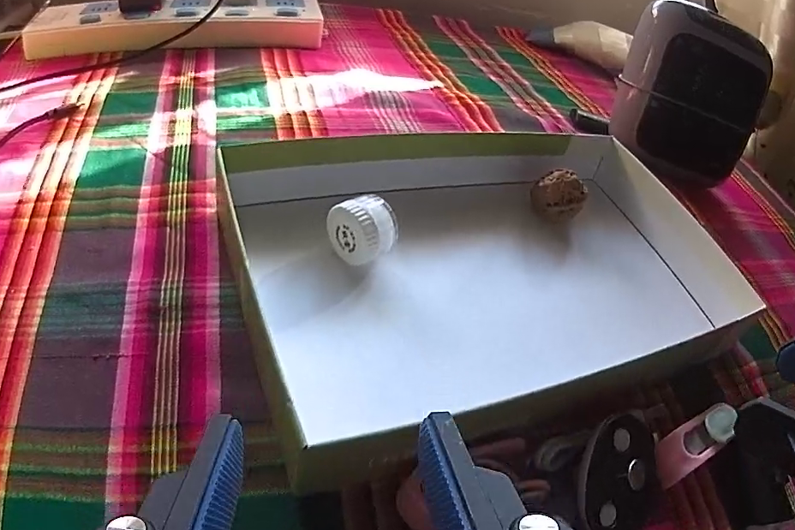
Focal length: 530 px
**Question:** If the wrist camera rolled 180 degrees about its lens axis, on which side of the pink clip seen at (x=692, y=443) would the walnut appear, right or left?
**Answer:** Right.

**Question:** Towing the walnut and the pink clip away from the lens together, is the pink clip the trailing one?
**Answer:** Yes.

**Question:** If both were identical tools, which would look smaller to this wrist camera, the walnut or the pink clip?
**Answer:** The walnut.

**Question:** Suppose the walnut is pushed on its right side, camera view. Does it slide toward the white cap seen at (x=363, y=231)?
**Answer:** Yes.

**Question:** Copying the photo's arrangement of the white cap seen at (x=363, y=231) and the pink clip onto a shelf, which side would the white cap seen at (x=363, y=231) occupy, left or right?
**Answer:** Left.

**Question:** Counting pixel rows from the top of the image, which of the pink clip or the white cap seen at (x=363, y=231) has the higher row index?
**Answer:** The pink clip.

